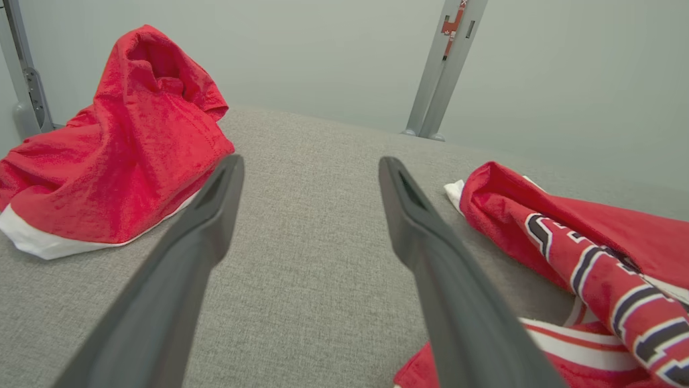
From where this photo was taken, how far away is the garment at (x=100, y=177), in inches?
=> approximately 8.9in
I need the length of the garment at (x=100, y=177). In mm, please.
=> approximately 201mm
